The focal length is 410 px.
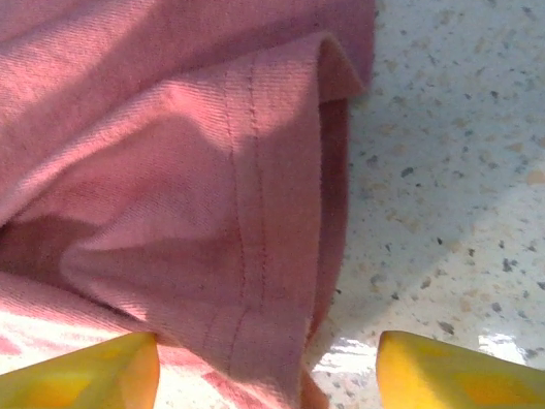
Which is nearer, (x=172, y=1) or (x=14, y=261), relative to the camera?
(x=172, y=1)

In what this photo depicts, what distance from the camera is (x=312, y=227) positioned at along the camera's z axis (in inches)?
3.76

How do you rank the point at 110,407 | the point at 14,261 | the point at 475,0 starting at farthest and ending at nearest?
1. the point at 14,261
2. the point at 475,0
3. the point at 110,407

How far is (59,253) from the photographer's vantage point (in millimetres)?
127

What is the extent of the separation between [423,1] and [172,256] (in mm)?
92

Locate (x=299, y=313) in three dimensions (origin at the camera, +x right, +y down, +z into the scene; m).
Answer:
(0.007, 0.027, 0.099)

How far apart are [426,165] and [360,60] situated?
0.032 metres

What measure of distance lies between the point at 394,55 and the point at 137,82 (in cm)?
7.0

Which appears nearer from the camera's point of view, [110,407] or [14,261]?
[110,407]

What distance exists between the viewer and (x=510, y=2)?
3.77 inches

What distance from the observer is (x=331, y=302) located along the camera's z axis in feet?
0.384

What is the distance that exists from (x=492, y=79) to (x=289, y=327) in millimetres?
78

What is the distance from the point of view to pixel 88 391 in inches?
2.56

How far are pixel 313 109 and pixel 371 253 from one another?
1.85 inches

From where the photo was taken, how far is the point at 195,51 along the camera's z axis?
11.0 centimetres

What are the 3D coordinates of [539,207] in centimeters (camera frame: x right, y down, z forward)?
(6.6, 0.1, 10.0)

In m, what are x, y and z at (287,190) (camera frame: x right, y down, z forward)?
(0.003, -0.003, 0.094)

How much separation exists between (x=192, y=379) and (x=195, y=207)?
0.064 meters

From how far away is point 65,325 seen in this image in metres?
0.113

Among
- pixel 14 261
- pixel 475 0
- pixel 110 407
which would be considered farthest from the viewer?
pixel 14 261

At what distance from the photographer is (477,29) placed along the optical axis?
98 millimetres

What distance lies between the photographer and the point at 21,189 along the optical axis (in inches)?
4.64
